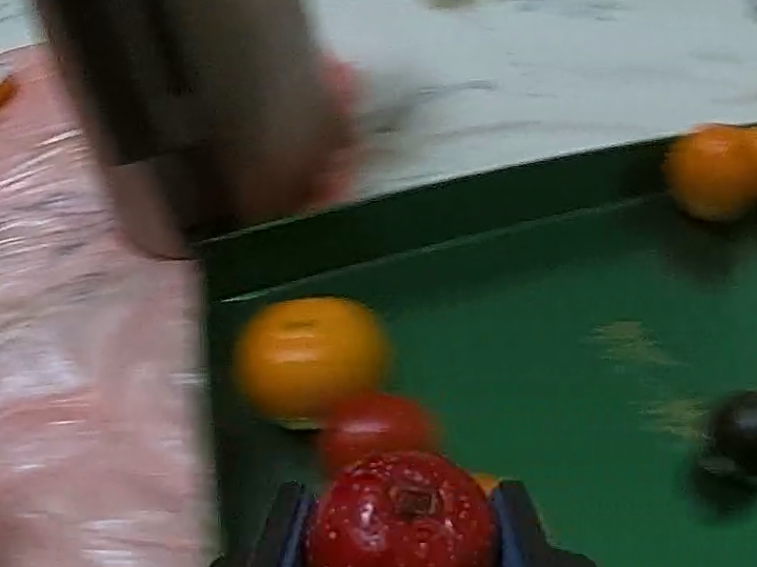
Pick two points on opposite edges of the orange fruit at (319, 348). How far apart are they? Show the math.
Actual size ≈ 4.9 cm
Endpoints: (243, 394), (375, 316)
Apparent size = √((375 − 243)² + (394 − 316)²) = 153 px
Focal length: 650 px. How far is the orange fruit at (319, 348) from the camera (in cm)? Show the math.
Distance from the camera = focal length × actual size ÷ apparent size = 650 × 4.9 ÷ 153 = 20.8 cm
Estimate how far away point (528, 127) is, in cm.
33.3
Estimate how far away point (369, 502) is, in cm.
10.0
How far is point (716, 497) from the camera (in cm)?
17.9
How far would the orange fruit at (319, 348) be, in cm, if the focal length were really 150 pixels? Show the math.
Distance from the camera = focal length × actual size ÷ apparent size = 150 × 4.9 ÷ 153 = 4.8 cm
